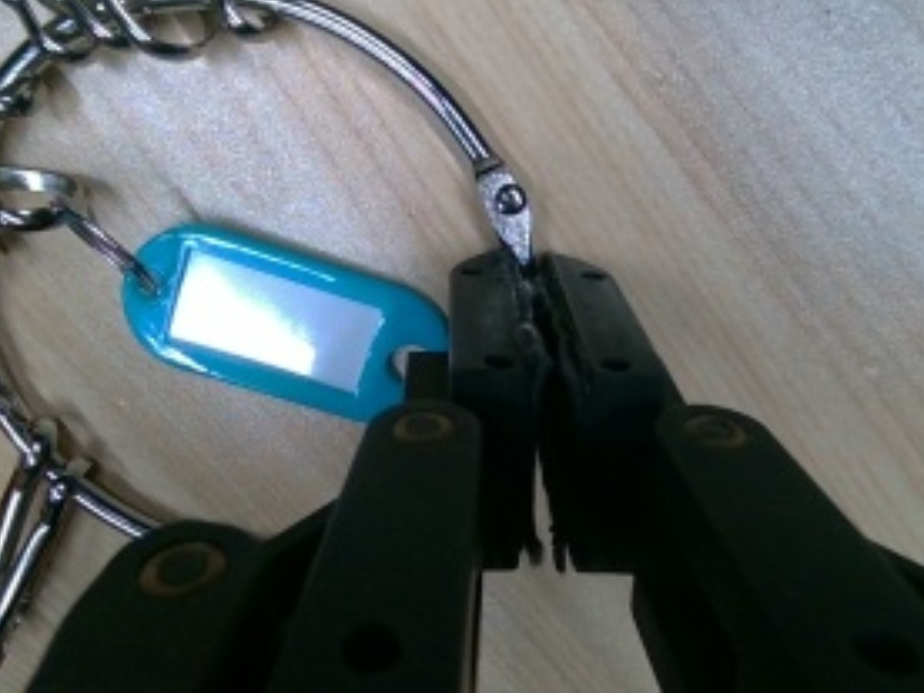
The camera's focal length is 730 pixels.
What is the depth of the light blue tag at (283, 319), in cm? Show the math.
Actual span: about 2.2 cm
Endpoints: (262, 389), (304, 254)
Apparent span = sqrt((304 - 262)^2 + (389 - 254)^2) = 141 px
Distance from the camera = focal length * actual span / apparent span = 730 * 2.2 / 141 = 11.4 cm
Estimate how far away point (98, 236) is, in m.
0.105
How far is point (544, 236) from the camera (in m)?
0.108
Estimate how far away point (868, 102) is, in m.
0.101
